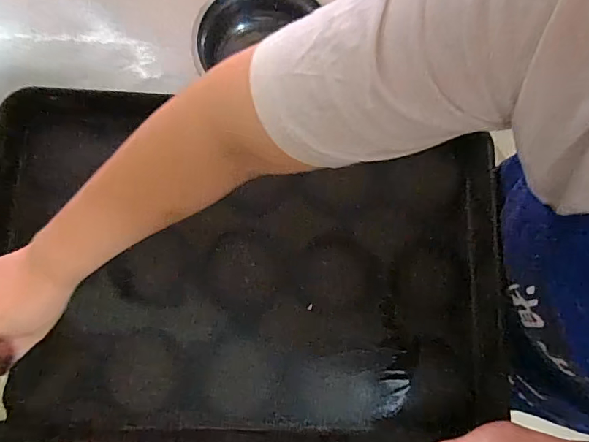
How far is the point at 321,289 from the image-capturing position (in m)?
0.53

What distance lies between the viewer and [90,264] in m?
0.37

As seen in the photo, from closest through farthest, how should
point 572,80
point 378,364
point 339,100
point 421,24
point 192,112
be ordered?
point 572,80
point 421,24
point 339,100
point 192,112
point 378,364

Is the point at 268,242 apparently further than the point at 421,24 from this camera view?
Yes

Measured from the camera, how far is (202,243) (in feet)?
1.66

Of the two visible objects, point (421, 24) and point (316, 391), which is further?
point (316, 391)

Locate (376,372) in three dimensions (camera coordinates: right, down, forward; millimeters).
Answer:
(97, 184, 521)

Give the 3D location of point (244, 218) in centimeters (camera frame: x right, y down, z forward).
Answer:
(-6.3, -0.2, 51.8)

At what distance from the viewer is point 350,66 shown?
227 mm

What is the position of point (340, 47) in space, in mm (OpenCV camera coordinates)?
(23, -91, 230)

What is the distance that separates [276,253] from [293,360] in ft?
0.43

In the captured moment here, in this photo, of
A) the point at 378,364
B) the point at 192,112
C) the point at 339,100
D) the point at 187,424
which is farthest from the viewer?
the point at 378,364

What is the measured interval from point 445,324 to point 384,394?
0.11 metres

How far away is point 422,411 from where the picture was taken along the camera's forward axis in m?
0.51

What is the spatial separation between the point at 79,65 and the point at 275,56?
21.07 inches

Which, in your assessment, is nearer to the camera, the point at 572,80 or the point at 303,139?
the point at 572,80

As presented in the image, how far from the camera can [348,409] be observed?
506 mm

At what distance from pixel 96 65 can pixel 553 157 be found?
665 mm

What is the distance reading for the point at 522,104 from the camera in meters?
0.20

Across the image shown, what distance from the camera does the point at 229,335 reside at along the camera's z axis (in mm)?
513

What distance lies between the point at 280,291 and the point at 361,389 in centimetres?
15.1

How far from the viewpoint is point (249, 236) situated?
52.1 cm

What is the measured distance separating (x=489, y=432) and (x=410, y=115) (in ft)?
1.27
